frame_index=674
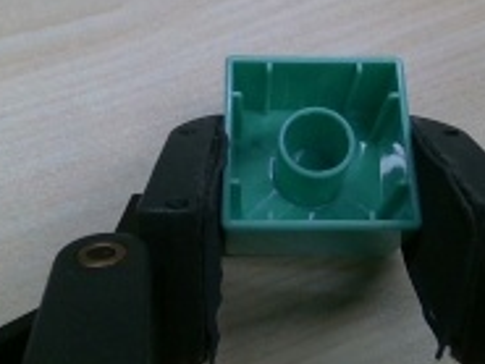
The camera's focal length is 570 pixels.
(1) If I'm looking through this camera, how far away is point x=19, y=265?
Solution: About 11 cm
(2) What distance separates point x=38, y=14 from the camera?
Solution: About 13 cm
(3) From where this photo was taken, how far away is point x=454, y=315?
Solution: About 8 cm
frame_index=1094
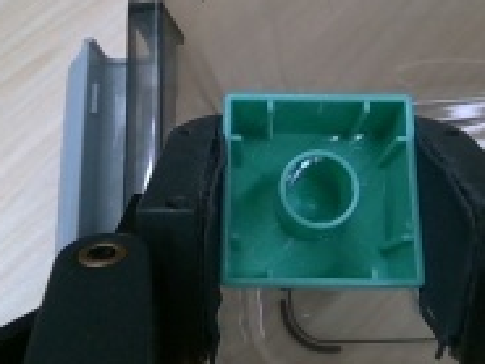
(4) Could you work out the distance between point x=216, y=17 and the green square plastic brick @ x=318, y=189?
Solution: About 11 cm
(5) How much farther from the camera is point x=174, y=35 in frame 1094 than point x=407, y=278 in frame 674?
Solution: 7 cm
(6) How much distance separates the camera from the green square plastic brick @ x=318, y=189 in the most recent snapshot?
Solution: About 10 cm
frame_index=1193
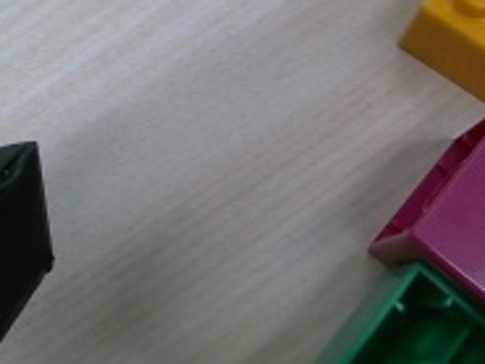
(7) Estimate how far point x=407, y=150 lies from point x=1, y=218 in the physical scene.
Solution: About 8 cm
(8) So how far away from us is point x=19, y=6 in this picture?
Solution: About 13 cm
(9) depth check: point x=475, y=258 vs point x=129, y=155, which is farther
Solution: Point x=129, y=155
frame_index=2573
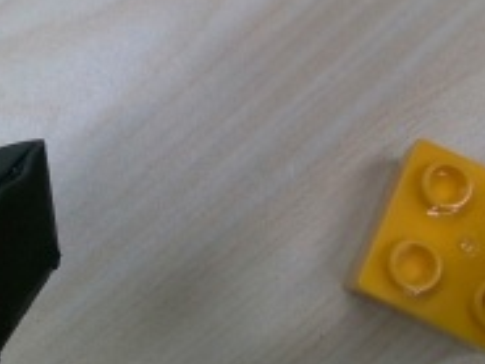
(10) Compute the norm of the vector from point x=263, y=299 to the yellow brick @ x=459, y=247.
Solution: About 4 cm
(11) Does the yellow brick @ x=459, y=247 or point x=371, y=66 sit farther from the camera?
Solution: Point x=371, y=66
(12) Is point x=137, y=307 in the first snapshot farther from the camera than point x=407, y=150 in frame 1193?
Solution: No
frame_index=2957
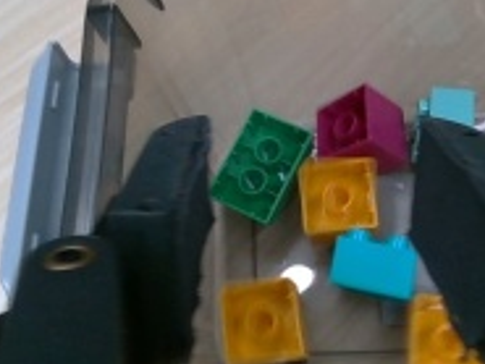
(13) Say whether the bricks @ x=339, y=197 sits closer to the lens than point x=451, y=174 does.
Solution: No
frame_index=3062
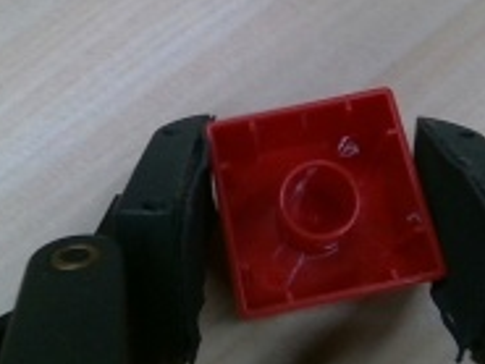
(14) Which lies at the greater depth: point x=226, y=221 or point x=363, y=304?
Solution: Point x=363, y=304
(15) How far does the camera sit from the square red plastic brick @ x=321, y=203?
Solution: About 9 cm
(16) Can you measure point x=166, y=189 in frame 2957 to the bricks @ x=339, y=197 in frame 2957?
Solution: About 18 cm
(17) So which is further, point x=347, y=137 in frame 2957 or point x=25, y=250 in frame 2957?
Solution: Point x=347, y=137 in frame 2957
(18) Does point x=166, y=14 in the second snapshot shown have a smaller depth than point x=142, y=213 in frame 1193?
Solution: No
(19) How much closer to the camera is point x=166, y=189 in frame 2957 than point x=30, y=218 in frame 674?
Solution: 3 cm
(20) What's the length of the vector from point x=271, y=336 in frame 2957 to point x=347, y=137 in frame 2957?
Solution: About 10 cm
